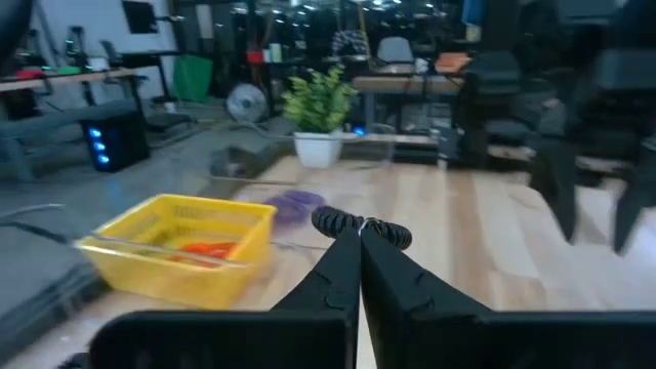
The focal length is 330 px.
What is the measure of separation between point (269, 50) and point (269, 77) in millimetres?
337

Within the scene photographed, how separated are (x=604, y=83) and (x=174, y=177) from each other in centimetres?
305.8

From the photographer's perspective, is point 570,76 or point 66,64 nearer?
point 570,76

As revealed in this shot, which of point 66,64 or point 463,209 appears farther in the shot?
point 66,64

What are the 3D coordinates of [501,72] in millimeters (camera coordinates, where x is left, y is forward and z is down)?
(-246, 473, -166)

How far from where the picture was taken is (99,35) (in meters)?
3.67

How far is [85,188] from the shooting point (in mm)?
2727

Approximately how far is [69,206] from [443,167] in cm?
280.3

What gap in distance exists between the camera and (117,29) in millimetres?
3748

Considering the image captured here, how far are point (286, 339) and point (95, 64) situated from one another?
13.254 ft

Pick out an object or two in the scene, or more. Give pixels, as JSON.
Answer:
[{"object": "small black coiled spring keychain", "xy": [360, 226]}]

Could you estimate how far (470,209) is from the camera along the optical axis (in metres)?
0.45

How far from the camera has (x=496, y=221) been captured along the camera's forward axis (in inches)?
16.52

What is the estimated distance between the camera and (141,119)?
3.25m

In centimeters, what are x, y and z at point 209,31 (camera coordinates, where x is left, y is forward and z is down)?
(162.8, 445.3, -211.3)

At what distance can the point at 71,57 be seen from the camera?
3.20 m

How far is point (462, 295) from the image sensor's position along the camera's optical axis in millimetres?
64

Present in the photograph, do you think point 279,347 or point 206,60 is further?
point 206,60
